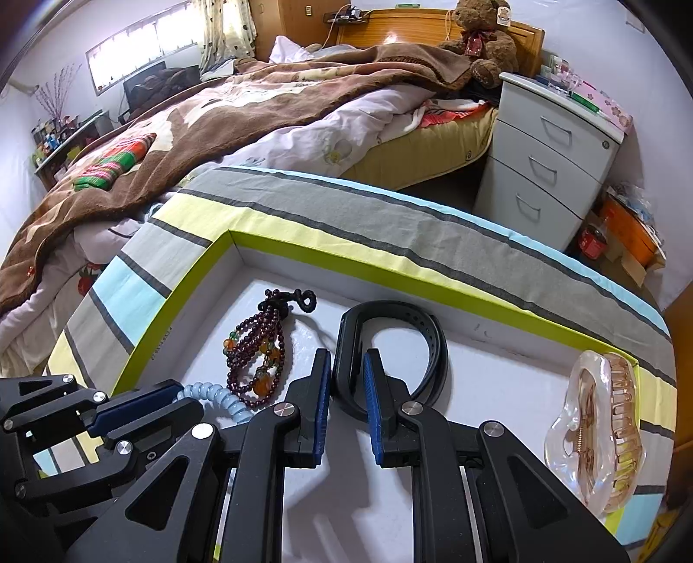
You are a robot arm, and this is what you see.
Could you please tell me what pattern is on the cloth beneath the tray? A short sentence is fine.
The cloth has stripes in grey, yellow, light blue and a dark colour.

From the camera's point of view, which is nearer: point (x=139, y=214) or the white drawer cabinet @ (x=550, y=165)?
point (x=139, y=214)

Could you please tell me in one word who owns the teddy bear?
Unknown

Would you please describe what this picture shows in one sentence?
A black gripper reaches into a shallow white tray with a green rim that holds a black wristband, a beaded bracelet, a coiled blue band and a clear hair claw, with an unmade bed and a drawer cabinet in the background.

